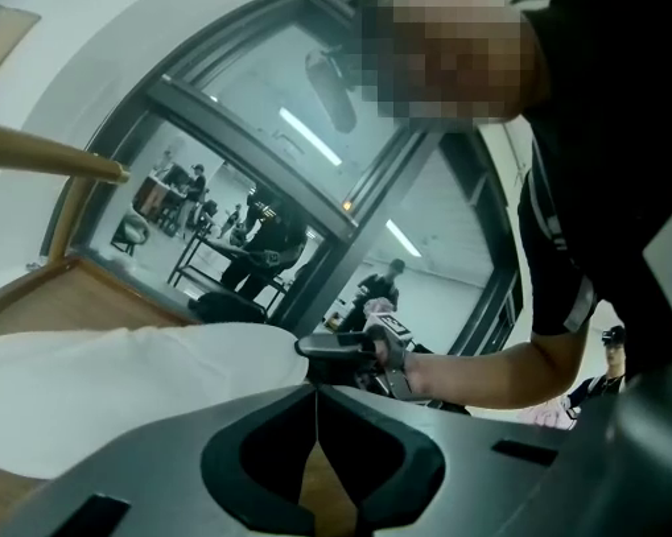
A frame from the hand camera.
**Question:** Report the depth value at the point at (358, 111). [inches] Format: JSON
**Answer:** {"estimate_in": 33.3}

**Question:** i need the depth for the point at (457, 147)
[inches] Format: JSON
**Answer:** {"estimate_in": 51.3}

**Question:** between the point at (317, 309) and the point at (299, 380) which is further from camera
Format: JSON
**Answer:** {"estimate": "point at (317, 309)"}

**Question:** What's the length of the vector from the point at (299, 380) to the point at (457, 147), in inches? Format: JSON
**Answer:** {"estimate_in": 70.9}

